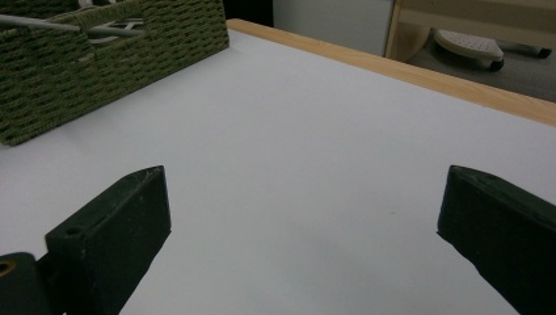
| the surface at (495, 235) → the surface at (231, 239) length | 8 in |
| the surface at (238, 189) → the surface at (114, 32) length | 12 in |
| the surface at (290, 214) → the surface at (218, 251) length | 3 in |
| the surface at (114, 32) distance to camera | 16 in |
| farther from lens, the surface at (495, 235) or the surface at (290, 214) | the surface at (290, 214) |
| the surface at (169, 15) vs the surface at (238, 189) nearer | the surface at (238, 189) |
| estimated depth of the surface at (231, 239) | 10 in |
